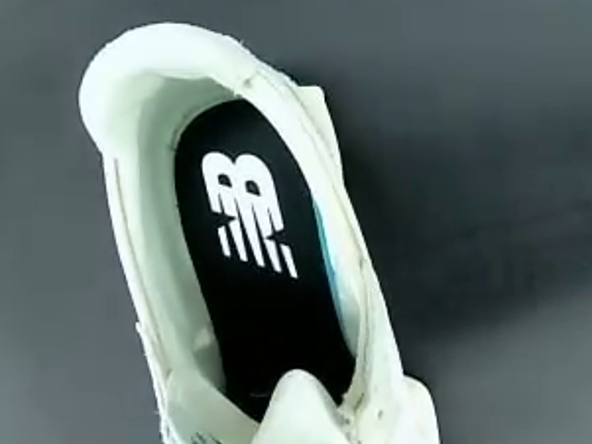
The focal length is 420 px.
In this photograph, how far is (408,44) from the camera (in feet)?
0.67

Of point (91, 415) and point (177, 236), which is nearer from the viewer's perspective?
point (177, 236)

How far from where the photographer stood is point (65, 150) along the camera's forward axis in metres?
0.21

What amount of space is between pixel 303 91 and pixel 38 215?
169 millimetres

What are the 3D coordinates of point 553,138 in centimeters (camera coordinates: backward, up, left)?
(-20.1, 5.5, -14.4)

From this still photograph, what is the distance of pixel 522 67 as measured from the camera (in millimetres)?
200

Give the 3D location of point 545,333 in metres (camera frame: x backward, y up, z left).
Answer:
(-0.208, -0.062, -0.149)

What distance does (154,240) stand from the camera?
0.487 feet

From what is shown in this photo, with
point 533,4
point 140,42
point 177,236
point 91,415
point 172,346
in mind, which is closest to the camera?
point 140,42

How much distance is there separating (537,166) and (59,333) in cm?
29.9

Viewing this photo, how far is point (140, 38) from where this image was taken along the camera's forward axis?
9.4 cm

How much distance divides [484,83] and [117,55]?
0.604 feet

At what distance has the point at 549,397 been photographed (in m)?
0.21

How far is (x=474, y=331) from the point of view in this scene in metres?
0.21

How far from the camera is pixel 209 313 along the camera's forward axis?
18.0 centimetres

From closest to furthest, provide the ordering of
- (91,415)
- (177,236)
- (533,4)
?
(177,236)
(533,4)
(91,415)

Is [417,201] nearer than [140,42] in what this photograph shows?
No

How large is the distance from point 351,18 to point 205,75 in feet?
0.43

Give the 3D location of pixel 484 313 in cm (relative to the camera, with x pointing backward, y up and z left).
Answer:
(-20.9, -4.9, -10.5)

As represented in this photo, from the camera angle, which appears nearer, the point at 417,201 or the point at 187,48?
the point at 187,48

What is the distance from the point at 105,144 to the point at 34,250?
0.483 ft

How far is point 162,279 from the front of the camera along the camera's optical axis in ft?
0.50

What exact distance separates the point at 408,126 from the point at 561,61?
11.0cm
